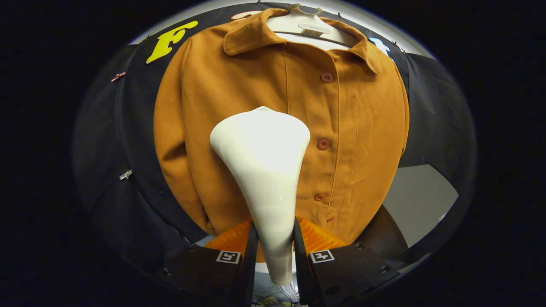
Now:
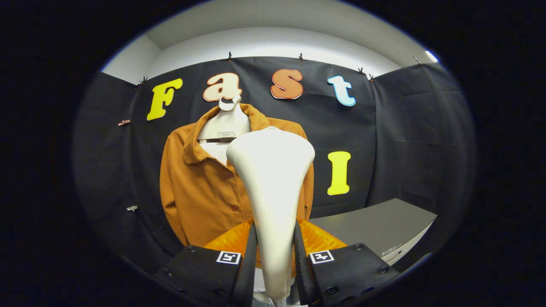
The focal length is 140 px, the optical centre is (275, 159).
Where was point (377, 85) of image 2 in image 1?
[410, 58]
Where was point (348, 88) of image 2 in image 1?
[387, 51]
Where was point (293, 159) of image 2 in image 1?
moved
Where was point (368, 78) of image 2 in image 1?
[401, 51]
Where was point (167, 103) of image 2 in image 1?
[175, 41]
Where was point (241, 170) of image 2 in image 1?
moved
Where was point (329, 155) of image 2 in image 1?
hidden
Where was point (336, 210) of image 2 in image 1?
hidden
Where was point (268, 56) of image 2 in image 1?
out of view
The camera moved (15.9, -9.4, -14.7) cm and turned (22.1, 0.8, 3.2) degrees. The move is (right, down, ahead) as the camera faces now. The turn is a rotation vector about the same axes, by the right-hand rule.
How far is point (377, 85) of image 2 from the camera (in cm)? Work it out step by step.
In image 1: (410, 58)
Lens distortion: too large to triangulate
Depth by eye ~ 77.8 cm
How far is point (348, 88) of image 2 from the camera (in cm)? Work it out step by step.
In image 1: (387, 51)
Lens distortion: too large to triangulate
Depth by eye ~ 80.8 cm
